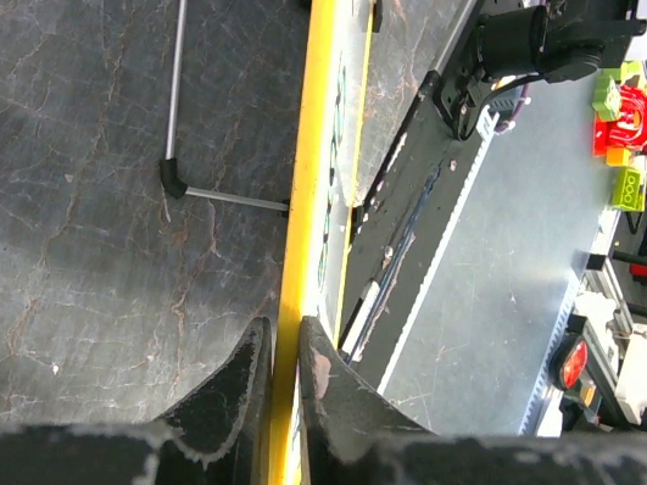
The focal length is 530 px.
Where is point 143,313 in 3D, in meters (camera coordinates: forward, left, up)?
(0.317, 0.112, -0.044)

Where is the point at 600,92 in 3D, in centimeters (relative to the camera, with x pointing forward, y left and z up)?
(83.0, -41.8, 22.7)

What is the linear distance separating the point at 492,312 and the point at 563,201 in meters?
0.239

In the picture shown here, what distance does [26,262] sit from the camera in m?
0.267

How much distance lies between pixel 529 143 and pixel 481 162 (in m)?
0.122

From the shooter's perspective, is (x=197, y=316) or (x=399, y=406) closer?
(x=197, y=316)

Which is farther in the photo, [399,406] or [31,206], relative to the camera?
[399,406]

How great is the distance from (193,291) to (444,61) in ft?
1.134

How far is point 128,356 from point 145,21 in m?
0.199

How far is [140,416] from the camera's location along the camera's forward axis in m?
0.321

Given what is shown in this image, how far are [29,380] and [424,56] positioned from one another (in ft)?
1.406

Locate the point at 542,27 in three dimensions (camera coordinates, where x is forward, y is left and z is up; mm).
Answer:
(511, -204, 201)

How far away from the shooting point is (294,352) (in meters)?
0.112

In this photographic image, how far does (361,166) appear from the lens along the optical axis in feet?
1.499

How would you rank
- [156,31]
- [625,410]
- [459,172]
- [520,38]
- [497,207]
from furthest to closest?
[625,410], [497,207], [459,172], [520,38], [156,31]

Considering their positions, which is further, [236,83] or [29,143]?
[236,83]

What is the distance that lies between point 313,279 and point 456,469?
11.2 cm

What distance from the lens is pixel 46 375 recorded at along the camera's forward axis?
27.8 centimetres

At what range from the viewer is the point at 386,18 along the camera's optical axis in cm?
46.5

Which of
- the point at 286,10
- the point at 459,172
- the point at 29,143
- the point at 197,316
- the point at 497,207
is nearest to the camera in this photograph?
the point at 29,143

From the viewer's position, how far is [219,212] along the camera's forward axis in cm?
35.3

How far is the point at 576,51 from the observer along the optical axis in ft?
1.561

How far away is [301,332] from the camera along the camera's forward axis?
0.128 metres
